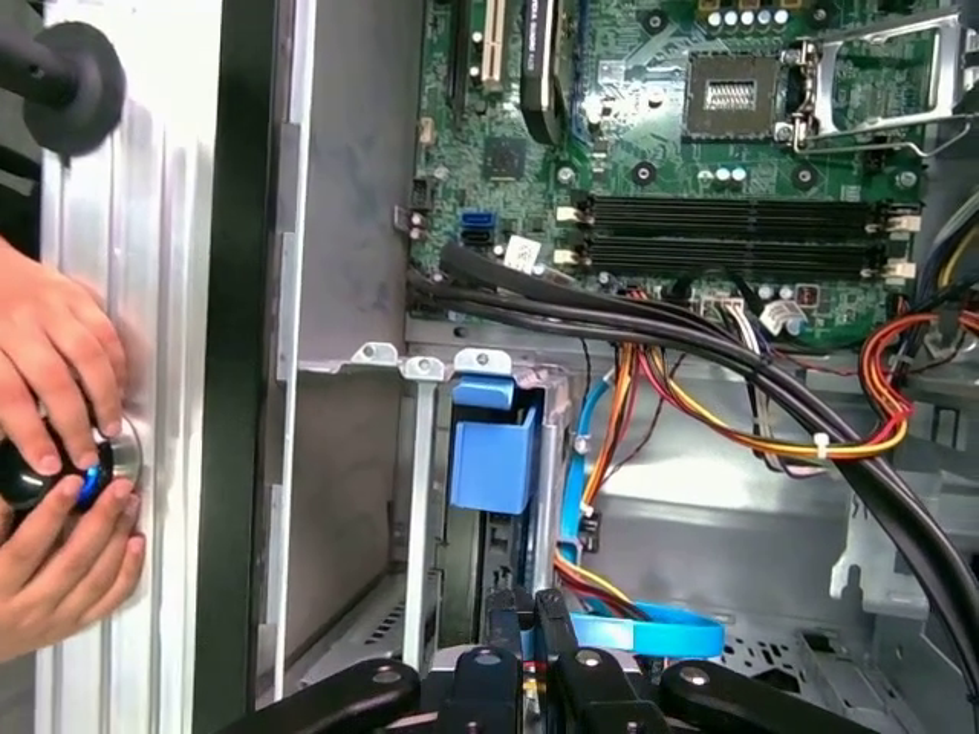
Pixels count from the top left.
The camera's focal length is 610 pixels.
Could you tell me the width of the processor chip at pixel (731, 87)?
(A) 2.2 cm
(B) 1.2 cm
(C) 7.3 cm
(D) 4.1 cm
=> D
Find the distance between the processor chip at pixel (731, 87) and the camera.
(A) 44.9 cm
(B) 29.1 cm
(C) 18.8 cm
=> B
